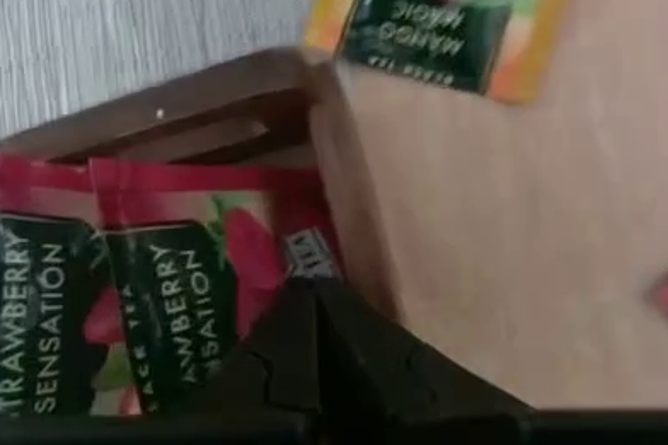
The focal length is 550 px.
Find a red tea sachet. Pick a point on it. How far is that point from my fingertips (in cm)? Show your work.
Where the fingertips would meet: pixel (304, 291), depth ≈ 11.0 cm
Red tea sachet: pixel (217, 229), depth ≈ 11.3 cm
Forward = object depth − fingertip depth = 11.3 − 11.0 = 0.3 cm
Right of the fingertips ≈ -1.7 cm
Down from the fingertips ≈ -1.2 cm
Total distance = √(forward² + right² + down²) = √(0.3² + (-1.7)² + (-1.2)²) = 2.1 cm
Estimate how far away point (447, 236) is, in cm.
15.3
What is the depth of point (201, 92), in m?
0.10
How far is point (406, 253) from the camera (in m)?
0.15
